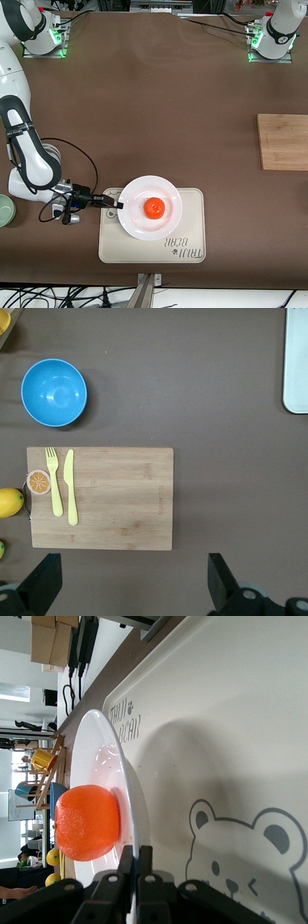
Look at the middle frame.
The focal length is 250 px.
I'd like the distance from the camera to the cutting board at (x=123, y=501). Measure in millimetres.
564 millimetres.

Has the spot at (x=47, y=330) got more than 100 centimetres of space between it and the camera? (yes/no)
No.

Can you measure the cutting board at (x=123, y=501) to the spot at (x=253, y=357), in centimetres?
42.7 centimetres.

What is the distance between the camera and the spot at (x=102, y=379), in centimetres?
55.0 centimetres.

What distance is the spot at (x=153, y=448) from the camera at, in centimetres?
56.2 centimetres.

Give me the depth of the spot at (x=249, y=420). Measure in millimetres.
555 millimetres.

